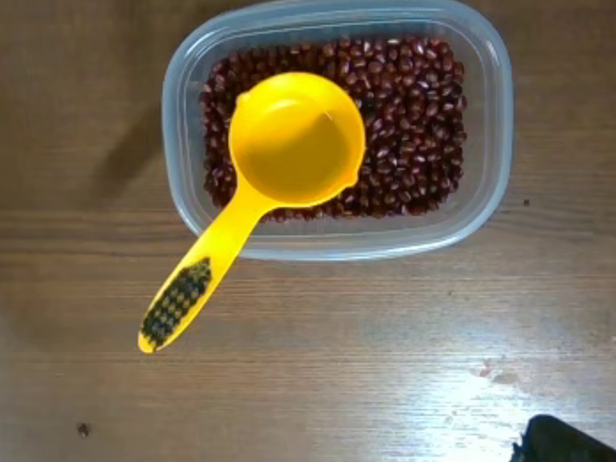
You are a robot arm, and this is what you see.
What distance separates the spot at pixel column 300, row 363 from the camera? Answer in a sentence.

The camera depth at the spot at pixel column 300, row 363 is 371 mm.

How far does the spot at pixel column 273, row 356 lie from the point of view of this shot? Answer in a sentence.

Looking through the camera, the spot at pixel column 273, row 356 is about 369 mm away.

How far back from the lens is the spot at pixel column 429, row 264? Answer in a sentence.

From the lens, the spot at pixel column 429, row 264 is about 358 mm away.

